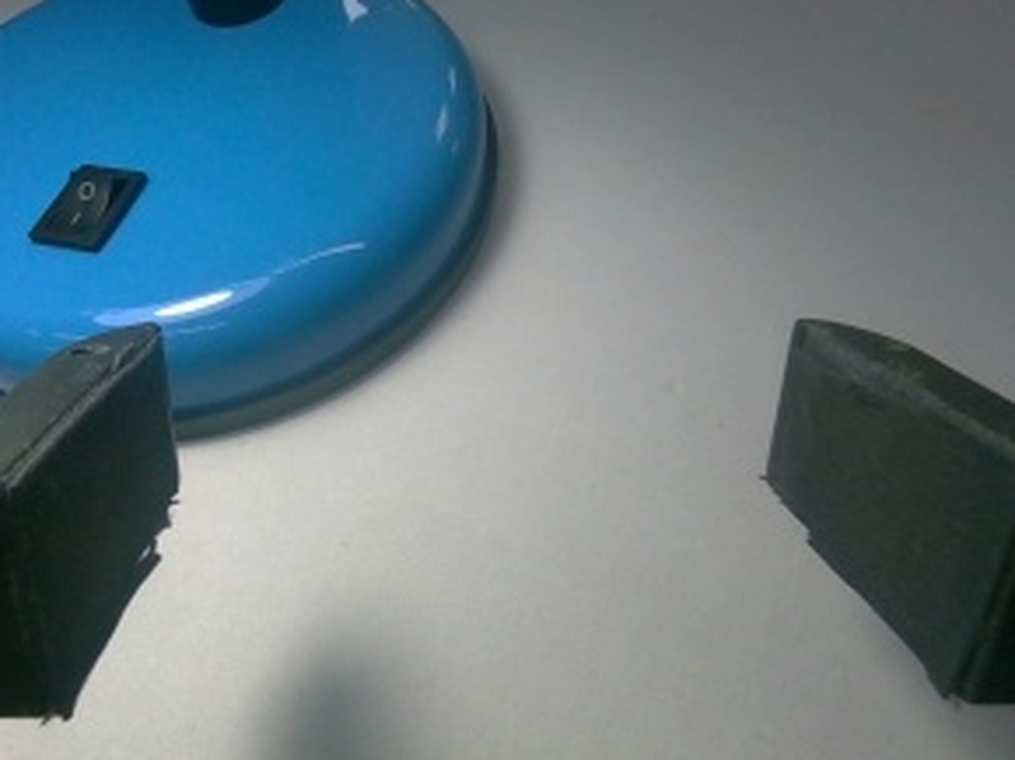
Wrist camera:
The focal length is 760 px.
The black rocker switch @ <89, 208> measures 1.9 centimeters across.
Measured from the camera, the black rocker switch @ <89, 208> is 14.8 centimeters away.
